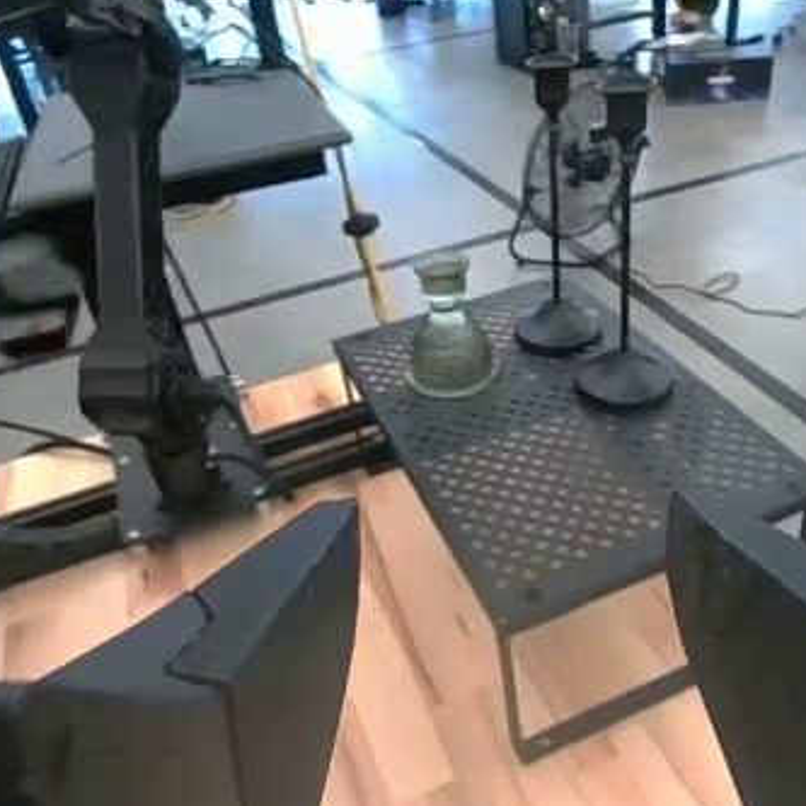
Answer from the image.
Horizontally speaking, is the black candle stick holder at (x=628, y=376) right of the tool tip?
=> Yes
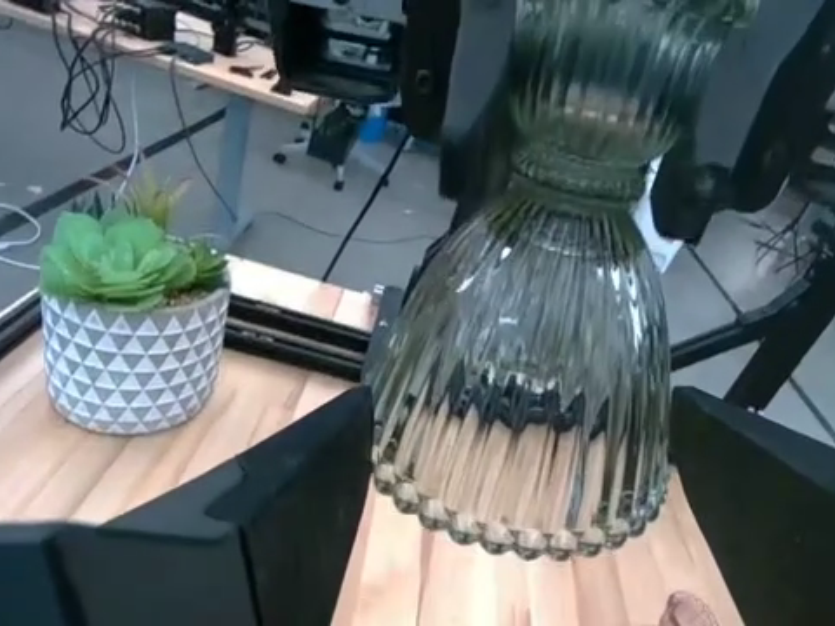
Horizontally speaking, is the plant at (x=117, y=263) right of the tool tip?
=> No
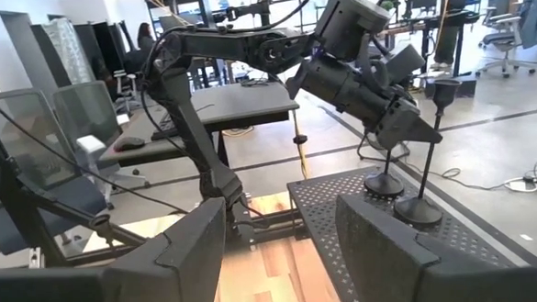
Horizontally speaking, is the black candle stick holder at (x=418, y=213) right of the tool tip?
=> Yes
